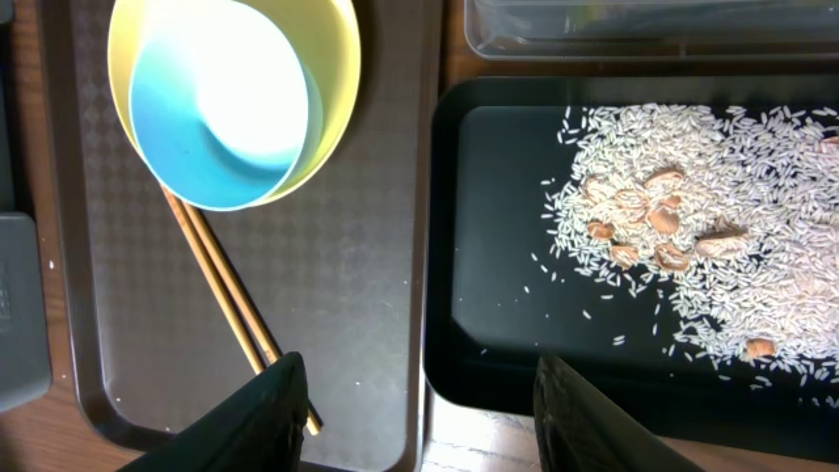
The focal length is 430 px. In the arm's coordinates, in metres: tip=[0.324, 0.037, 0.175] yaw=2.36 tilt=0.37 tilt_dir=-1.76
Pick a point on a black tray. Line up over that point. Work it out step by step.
Black tray: at (496, 150)
Going straight down, the gripper lands at: (478, 254)
Error right in the image ~ 0.009 m
Error up in the image ~ 0.066 m
Image right, in the arm's axes = (cos(yaw), sin(yaw)) = (cos(2.36), sin(2.36)) = (-0.710, 0.704)
Image up, in the arm's axes = (-sin(yaw), cos(yaw)) = (-0.704, -0.710)
Move = error right * image right + error up * image up = 0.009 * (-0.710, 0.704) + 0.066 * (-0.704, -0.710) = (-0.053, -0.041) m
Goal = tip + move = (0.324, 0.037) + (-0.053, -0.041) = (0.271, -0.004) m
Length of the move = sqrt((-0.053)**2 + (-0.041)**2) = 0.067 m
Already lined up (within 0.02 m)? 0.067 >= 0.02, so no
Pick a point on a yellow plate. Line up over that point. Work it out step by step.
Yellow plate: at (316, 21)
Going straight down, the gripper lands at: (478, 254)
Error right in the image ~ -0.104 m
Error up in the image ~ 0.147 m
Image right, in the arm's axes = (cos(yaw), sin(yaw)) = (cos(2.36), sin(2.36)) = (-0.710, 0.704)
Image up, in the arm's axes = (-sin(yaw), cos(yaw)) = (-0.704, -0.710)
Move = error right * image right + error up * image up = -0.104 * (-0.710, 0.704) + 0.147 * (-0.704, -0.710) = (-0.030, -0.178) m
Goal = tip + move = (0.324, 0.037) + (-0.030, -0.178) = (0.294, -0.141) m
Length of the move = sqrt((-0.030)**2 + (-0.178)**2) = 0.181 m
Already lined up (within 0.02 m)? 0.181 >= 0.02, so no
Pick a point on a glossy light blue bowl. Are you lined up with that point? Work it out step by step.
Glossy light blue bowl: at (219, 97)
Going straight down, the gripper lands at: (478, 254)
Error right in the image ~ -0.182 m
Error up in the image ~ 0.104 m
Image right, in the arm's axes = (cos(yaw), sin(yaw)) = (cos(2.36), sin(2.36)) = (-0.710, 0.704)
Image up, in the arm's axes = (-sin(yaw), cos(yaw)) = (-0.704, -0.710)
Move = error right * image right + error up * image up = -0.182 * (-0.710, 0.704) + 0.104 * (-0.704, -0.710) = (0.056, -0.202) m
Goal = tip + move = (0.324, 0.037) + (0.056, -0.202) = (0.380, -0.165) m
Length of the move = sqrt(0.056**2 + (-0.202)**2) = 0.210 m
Lined up (within 0.02 m)? 0.210 >= 0.02, so no
